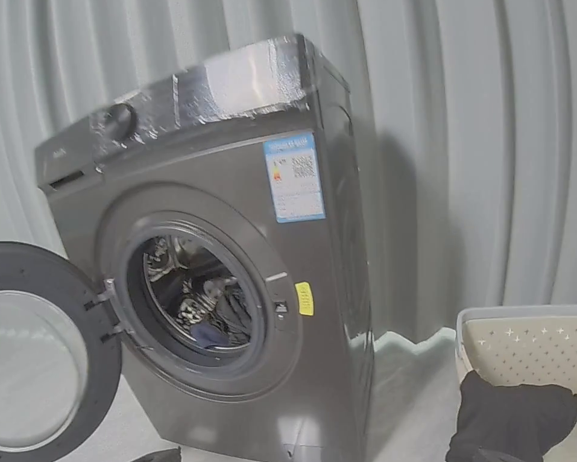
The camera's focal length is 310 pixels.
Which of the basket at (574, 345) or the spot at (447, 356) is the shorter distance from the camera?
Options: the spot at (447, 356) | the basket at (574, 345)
the basket at (574, 345)
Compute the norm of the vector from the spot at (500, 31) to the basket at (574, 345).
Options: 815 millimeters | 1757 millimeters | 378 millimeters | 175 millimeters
815 millimeters
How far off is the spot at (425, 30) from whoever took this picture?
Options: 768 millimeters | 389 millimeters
768 millimeters
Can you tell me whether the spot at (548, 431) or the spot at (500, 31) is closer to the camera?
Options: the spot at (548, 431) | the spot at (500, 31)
the spot at (548, 431)
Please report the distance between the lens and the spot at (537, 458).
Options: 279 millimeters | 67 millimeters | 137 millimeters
279 millimeters
